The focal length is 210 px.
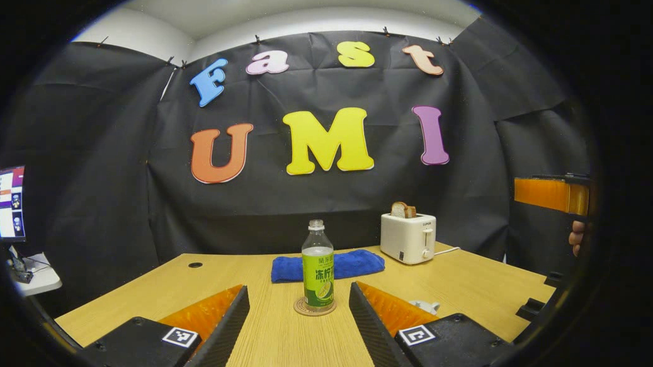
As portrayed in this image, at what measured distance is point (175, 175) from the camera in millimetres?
690

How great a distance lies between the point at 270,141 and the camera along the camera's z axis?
0.74 meters

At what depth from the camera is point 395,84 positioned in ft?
2.64

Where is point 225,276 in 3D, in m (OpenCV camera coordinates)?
(-0.280, 0.294, 0.459)

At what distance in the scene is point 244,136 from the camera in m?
0.73

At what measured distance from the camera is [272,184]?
2.327 ft

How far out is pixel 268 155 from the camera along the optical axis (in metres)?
0.73

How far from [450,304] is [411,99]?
881 millimetres

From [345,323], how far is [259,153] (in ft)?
2.23

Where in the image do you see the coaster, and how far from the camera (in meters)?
(304, 309), 0.298 meters

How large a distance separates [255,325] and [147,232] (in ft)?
2.54

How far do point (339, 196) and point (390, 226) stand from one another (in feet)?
0.72

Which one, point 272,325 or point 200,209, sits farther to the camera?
point 200,209

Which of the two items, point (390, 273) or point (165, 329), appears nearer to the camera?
point (165, 329)

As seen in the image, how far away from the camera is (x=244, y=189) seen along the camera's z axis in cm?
70.2

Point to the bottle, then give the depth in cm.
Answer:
(317, 268), 31.2 cm

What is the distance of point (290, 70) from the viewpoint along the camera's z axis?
2.558 feet

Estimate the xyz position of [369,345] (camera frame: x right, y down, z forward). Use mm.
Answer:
(29, 97, 73)

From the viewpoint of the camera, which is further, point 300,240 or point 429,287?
point 300,240
